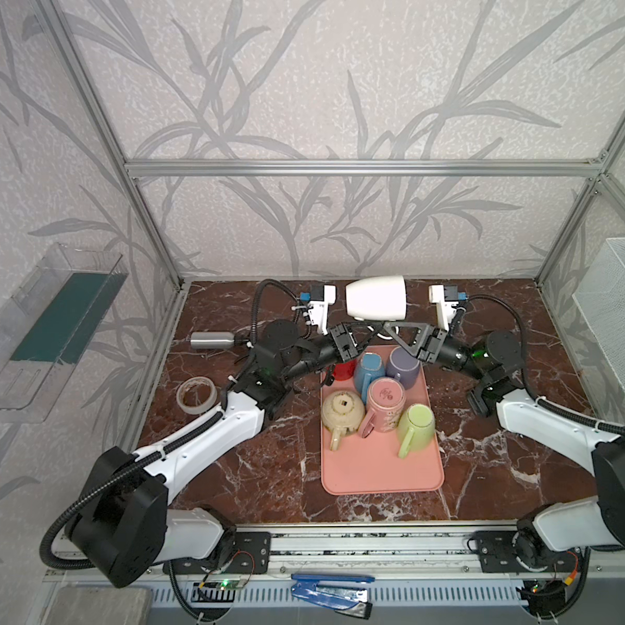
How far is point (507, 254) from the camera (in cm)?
122.1
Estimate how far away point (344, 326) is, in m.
0.659
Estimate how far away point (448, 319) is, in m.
0.677
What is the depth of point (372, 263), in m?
1.248
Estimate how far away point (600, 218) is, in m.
1.017
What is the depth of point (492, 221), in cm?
113.2
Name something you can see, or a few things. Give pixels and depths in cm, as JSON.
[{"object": "pink mug", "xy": [386, 393], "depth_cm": 85.6}, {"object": "pink plastic tray", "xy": [418, 394], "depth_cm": 98.2}]
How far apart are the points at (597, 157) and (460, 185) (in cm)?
33.1
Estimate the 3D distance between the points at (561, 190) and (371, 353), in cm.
69.0
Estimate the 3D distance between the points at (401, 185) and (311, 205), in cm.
25.3
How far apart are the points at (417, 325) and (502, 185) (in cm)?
59.5
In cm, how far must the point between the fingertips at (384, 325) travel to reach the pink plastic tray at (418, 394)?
35.3
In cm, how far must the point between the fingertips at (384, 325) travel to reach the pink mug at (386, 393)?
21.8
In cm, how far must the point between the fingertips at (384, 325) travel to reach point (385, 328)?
1.1
